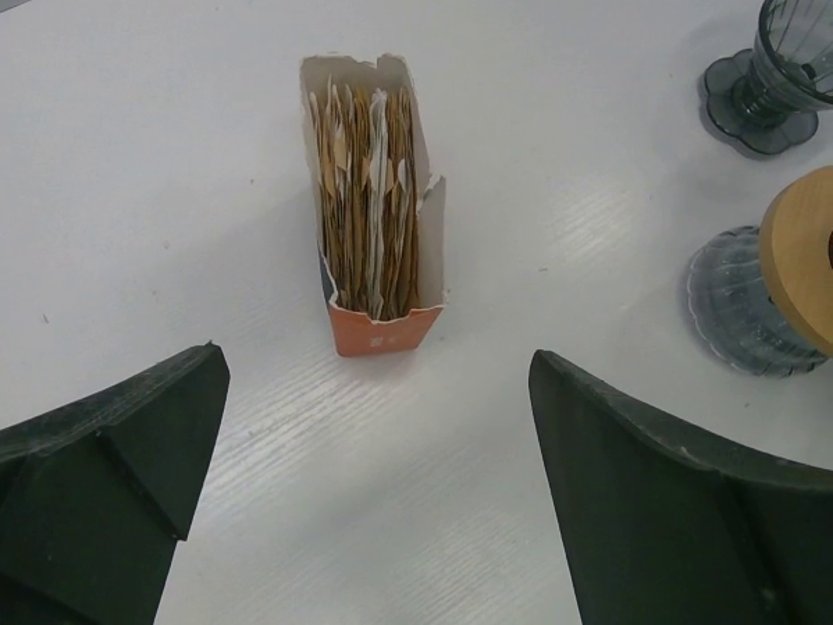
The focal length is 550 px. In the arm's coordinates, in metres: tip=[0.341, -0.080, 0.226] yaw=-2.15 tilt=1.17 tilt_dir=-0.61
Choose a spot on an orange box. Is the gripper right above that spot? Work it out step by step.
Orange box: at (362, 333)
Going straight down, the gripper lands at: (366, 412)
Gap right in the picture ≈ -0.004 m
Gap up in the picture ≈ 0.032 m
Picture right, in the arm's axes = (cos(yaw), sin(yaw)) = (cos(-2.15), sin(-2.15)) = (-0.547, -0.837)
Picture up, in the arm's axes = (-sin(yaw), cos(yaw)) = (0.837, -0.547)
Move = gap right · picture right + gap up · picture up = -0.004 · (-0.547, -0.837) + 0.032 · (0.837, -0.547) = (0.029, -0.014) m
Goal = tip + move = (0.341, -0.080) + (0.029, -0.014) = (0.370, -0.094) m
Distance to move = √(0.029² + (-0.014)²) = 0.032 m
Lined up (within 0.02 m)? 0.032 ≥ 0.02, so no
